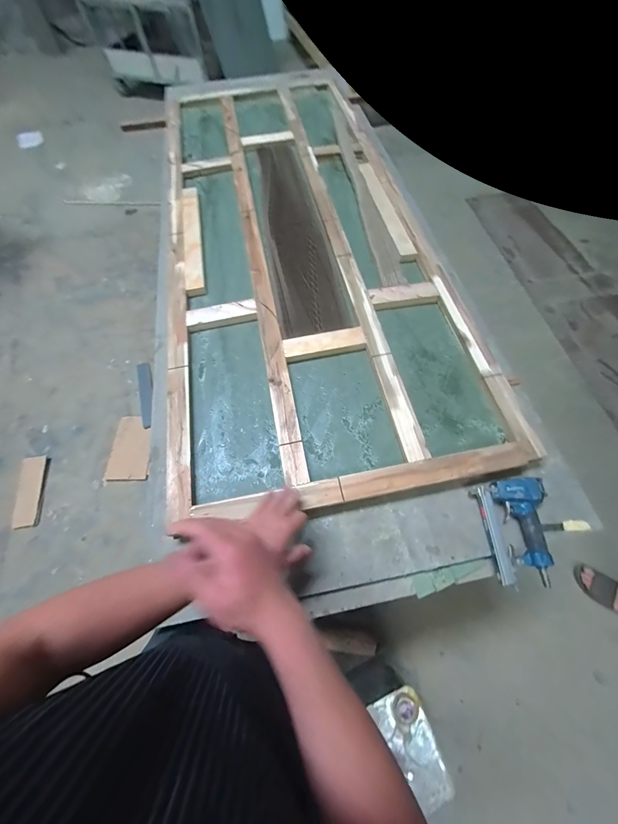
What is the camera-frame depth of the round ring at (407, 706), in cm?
81.4
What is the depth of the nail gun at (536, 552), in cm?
62.3
